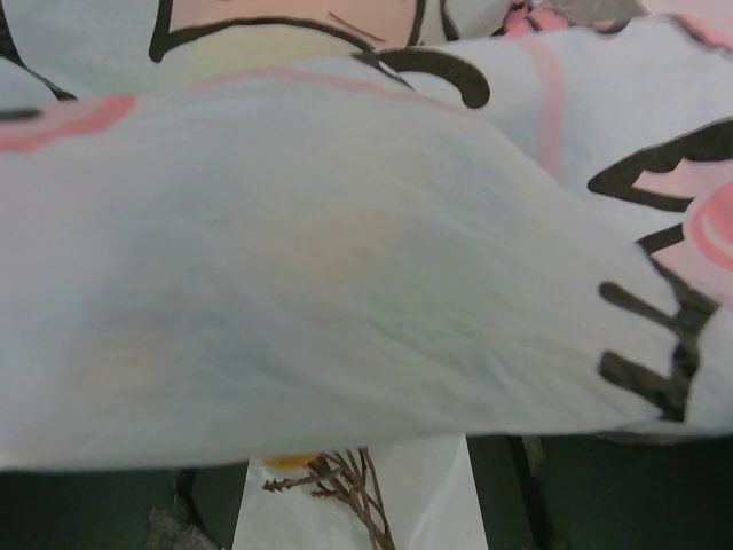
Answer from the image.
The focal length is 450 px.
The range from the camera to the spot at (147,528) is 0.071 m.
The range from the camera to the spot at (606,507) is 0.060 m.
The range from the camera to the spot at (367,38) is 0.206 m.
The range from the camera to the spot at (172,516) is 0.077 m.
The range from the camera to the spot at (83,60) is 0.162 m.
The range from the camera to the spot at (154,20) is 0.169 m.
